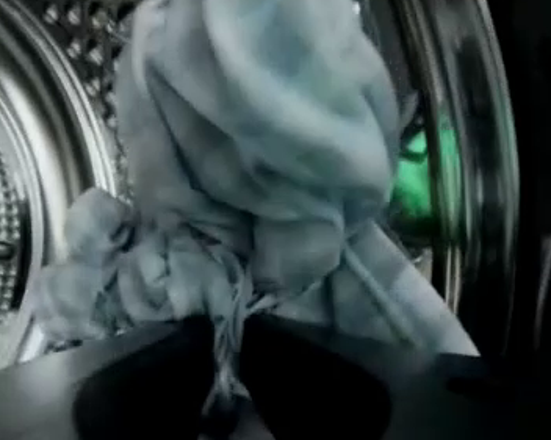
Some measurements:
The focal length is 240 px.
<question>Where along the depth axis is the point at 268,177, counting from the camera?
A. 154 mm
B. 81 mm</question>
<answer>B</answer>
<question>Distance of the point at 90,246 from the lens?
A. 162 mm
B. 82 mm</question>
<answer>B</answer>
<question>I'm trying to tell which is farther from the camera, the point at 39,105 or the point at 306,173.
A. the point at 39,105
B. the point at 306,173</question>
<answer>A</answer>
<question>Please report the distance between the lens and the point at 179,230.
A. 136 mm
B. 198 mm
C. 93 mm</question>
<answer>C</answer>
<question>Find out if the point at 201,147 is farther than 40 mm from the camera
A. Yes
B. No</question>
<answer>A</answer>
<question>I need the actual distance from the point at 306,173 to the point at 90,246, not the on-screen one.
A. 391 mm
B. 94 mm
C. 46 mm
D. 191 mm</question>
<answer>B</answer>
